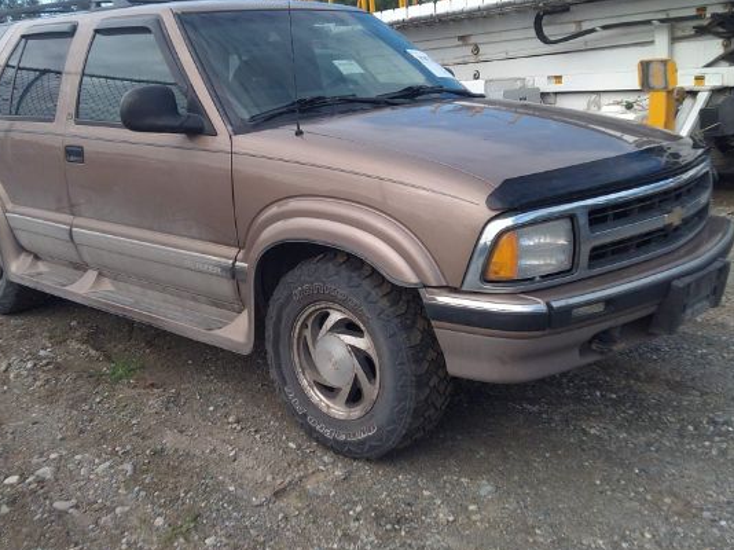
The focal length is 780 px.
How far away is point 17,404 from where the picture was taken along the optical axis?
3841mm

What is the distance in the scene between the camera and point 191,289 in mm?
3592

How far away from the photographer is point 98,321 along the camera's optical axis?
5012 millimetres

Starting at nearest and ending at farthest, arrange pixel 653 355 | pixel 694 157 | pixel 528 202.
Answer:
pixel 528 202
pixel 694 157
pixel 653 355

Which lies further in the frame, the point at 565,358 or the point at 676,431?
the point at 676,431

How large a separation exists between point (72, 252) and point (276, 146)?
171 centimetres

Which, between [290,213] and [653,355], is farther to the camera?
[653,355]

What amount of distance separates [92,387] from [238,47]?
190 cm

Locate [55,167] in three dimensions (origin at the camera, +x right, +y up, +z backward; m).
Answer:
(-1.71, 0.59, -4.14)

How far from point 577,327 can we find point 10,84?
3.63 metres

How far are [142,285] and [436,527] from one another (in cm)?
194

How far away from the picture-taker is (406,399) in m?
2.91

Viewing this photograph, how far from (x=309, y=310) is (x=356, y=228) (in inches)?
18.0

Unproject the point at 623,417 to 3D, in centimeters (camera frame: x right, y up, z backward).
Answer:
(111, -61, -351)

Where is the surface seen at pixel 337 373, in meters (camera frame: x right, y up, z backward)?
(-0.12, -0.39, -3.14)

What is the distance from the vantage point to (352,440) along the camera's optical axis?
3.12m

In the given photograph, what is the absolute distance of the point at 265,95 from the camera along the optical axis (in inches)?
136

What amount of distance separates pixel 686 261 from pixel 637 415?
0.79 m

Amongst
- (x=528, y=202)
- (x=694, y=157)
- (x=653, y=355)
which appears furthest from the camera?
(x=653, y=355)

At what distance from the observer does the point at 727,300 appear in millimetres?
4910

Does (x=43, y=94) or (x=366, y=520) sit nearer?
(x=366, y=520)

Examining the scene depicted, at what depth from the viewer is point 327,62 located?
12.4 ft

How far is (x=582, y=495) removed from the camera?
2959 mm
